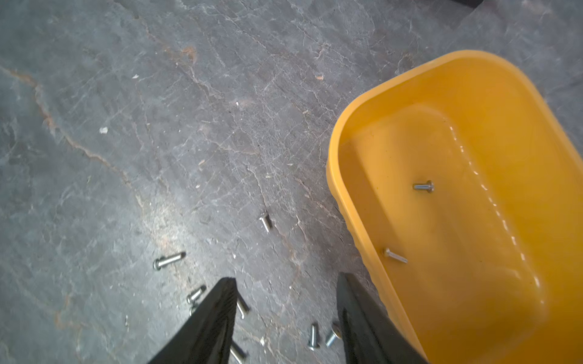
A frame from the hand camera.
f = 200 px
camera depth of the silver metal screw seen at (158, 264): 0.18 m
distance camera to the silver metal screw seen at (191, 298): 0.18 m
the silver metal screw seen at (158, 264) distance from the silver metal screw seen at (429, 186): 0.26 m
